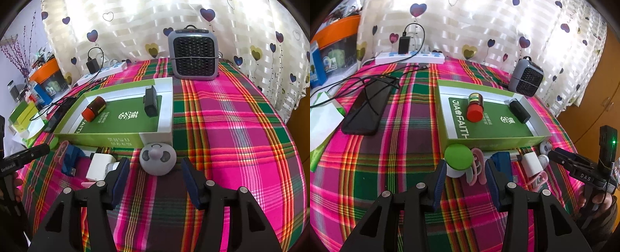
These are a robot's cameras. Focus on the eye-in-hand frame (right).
For this image, determine the depth of the grey round face toy located at <545, 147>. Round it. Answer in a sentence.
From where the picture was taken, the grey round face toy located at <545, 147> is about 21cm away.
In terms of distance to the camera, which is greater: the green-lidded white jar located at <458, 159> or the white power strip located at <409, 58>? Answer in a sentence.
In terms of distance to the camera, between the green-lidded white jar located at <458, 159> and the white power strip located at <409, 58> the larger belongs to the white power strip.
In terms of depth, which comes first from the camera: the pink clip located at <476, 166> or the red-capped brown bottle located at <474, 108>? Answer in a sentence.
When the pink clip located at <476, 166> and the red-capped brown bottle located at <474, 108> are compared by distance to the camera, the closer is the pink clip.
For this image, determine the depth of the white charger located at <531, 163>. Round it. Answer in a sentence.
The estimated depth of the white charger located at <531, 163> from the camera is 17cm.
Let me know the depth of the black phone located at <366, 108>. Round it. Answer in a sentence.
From the look of it, the black phone located at <366, 108> is 15cm from the camera.
Am I right that the grey fan heater located at <526, 77> is closer to the camera than the green shallow box located at <493, 142>, or not? (yes/no)
No.
Which is nearest the camera out of point <483, 55> and point <380, 197>? Answer in a sentence.
Checking point <483, 55> against point <380, 197>, the one with less depth is point <380, 197>.
